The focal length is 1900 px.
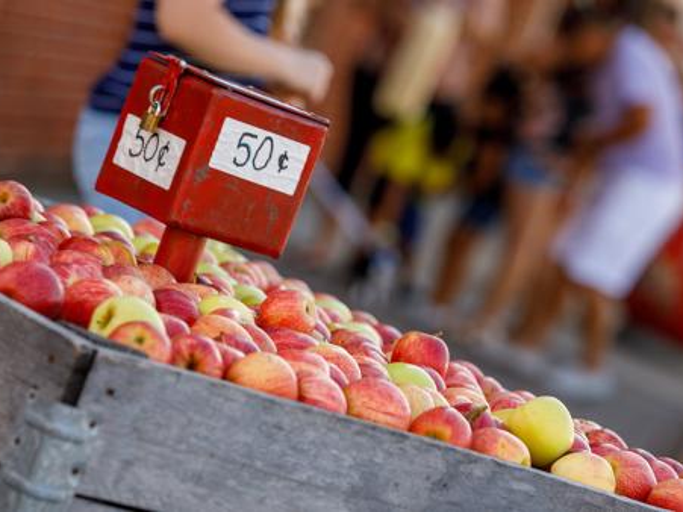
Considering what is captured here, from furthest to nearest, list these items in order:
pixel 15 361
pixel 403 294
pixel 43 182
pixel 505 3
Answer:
pixel 505 3 > pixel 403 294 > pixel 43 182 > pixel 15 361

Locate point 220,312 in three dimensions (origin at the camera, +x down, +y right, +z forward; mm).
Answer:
(93, -199, 3114)

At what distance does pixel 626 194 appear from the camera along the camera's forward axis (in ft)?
34.9

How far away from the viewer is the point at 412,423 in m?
3.03

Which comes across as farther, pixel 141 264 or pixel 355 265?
pixel 355 265

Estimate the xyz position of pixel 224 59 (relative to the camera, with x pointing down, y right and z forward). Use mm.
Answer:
(-489, -291, 4725)

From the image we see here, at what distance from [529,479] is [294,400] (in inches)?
18.3

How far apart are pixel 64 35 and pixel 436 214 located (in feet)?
21.1

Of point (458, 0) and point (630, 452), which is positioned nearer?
point (630, 452)

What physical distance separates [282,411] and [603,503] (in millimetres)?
672

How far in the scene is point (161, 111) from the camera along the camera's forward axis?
3186 mm

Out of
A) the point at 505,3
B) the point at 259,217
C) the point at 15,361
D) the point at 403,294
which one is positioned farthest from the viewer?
the point at 505,3

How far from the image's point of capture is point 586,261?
1091 centimetres

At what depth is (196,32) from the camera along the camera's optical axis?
4.64 metres

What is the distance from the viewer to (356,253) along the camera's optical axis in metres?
11.4

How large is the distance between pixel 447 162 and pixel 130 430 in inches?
375

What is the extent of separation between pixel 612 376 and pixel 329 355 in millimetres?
9939

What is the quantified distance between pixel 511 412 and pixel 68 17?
7041 millimetres

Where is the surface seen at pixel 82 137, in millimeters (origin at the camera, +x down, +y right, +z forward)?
(-310, -676, 4946)

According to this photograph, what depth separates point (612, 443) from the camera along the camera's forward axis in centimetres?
349

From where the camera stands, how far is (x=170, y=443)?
8.70 ft

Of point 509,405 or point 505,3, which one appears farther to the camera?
point 505,3

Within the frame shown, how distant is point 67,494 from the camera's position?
2563 mm
